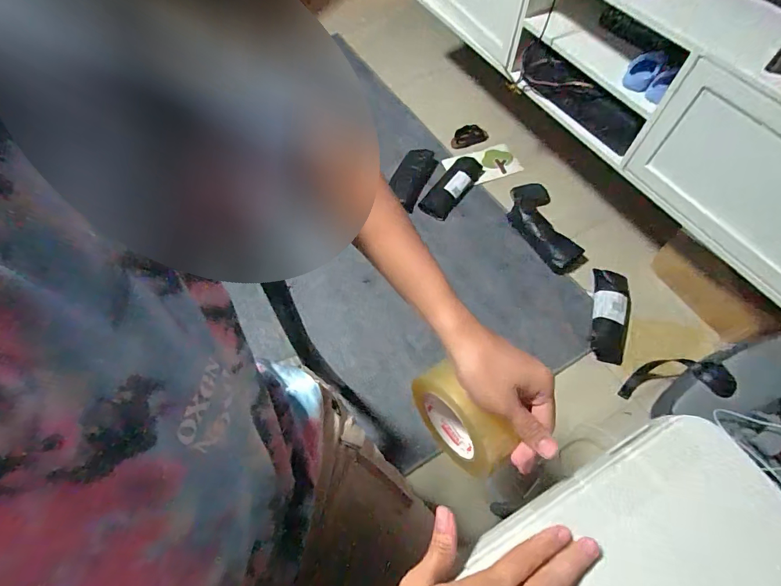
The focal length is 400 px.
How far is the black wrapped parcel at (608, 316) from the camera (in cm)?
120.1
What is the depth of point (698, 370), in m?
0.994
